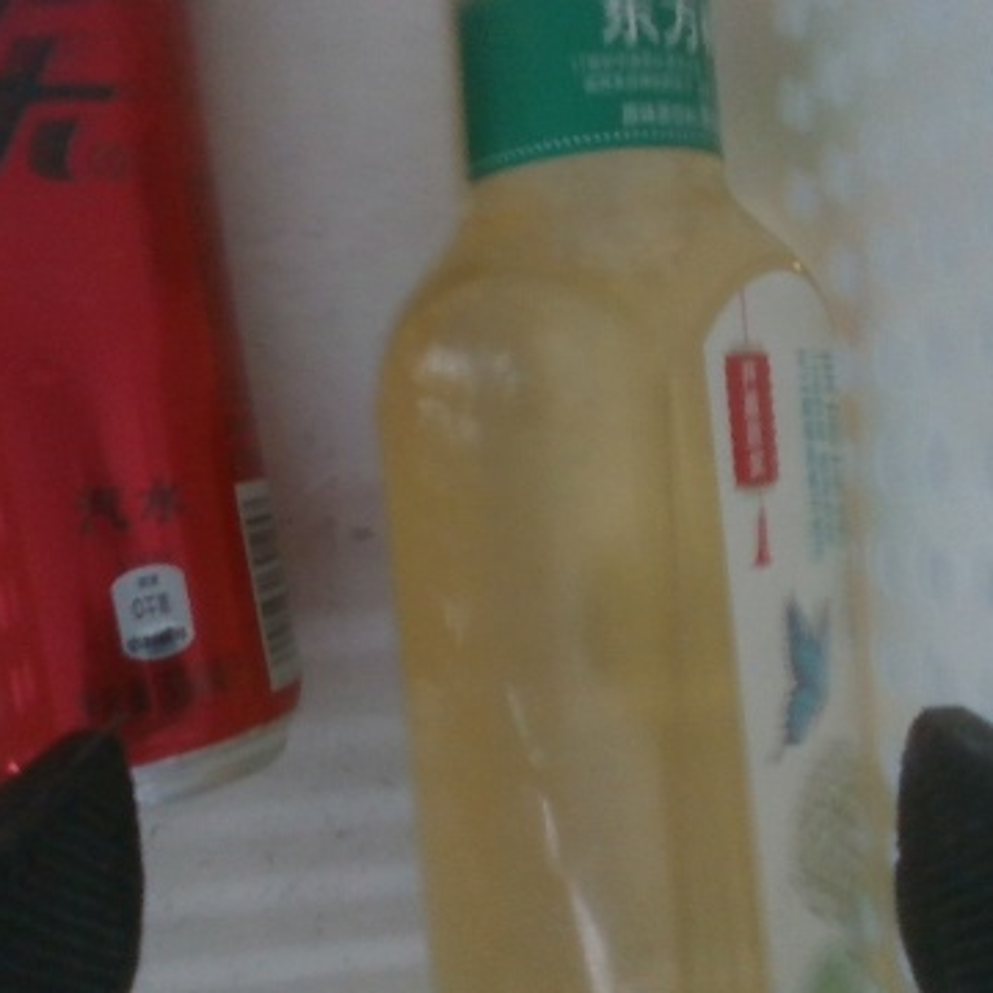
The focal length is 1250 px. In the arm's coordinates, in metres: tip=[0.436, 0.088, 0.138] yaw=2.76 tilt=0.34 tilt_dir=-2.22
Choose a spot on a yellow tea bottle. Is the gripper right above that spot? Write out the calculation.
Yellow tea bottle: at (610, 553)
Where the gripper would land: (475, 719)
Offset right in the image ≈ 0.018 m
Offset up in the image ≈ 0.022 m
Image right, in the arm's axes = (cos(yaw), sin(yaw)) = (cos(2.76), sin(2.76)) = (-0.928, 0.372)
Image up, in the arm's axes = (-sin(yaw), cos(yaw)) = (-0.372, -0.928)
Move = offset right × image right + offset up × image up = 0.018 × (-0.928, 0.372) + 0.022 × (-0.372, -0.928) = (-0.025, -0.014) m
Goal = tip + move = (0.436, 0.088) + (-0.025, -0.014) = (0.411, 0.074) m
Length of the move = √((-0.025)² + (-0.014)²) = 0.029 m
Lined up (within 0.02 m)? 0.029 ≥ 0.02, so no
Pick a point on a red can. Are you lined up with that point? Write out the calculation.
Red can: at (62, 387)
Where the gripper would land: (475, 719)
Offset right in the image ≈ -0.054 m
Offset up in the image ≈ 0.046 m
Image right, in the arm's axes = (cos(yaw), sin(yaw)) = (cos(2.76), sin(2.76)) = (-0.928, 0.372)
Image up, in the arm's axes = (-sin(yaw), cos(yaw)) = (-0.372, -0.928)
Move = offset right × image right + offset up × image up = -0.054 × (-0.928, 0.372) + 0.046 × (-0.372, -0.928) = (0.033, -0.063) m
Goal = tip + move = (0.436, 0.088) + (0.033, -0.063) = (0.469, 0.025) m
Length of the move = √(0.033² + (-0.063)²) = 0.071 m
Lined up (within 0.02 m)? 0.071 ≥ 0.02, so no
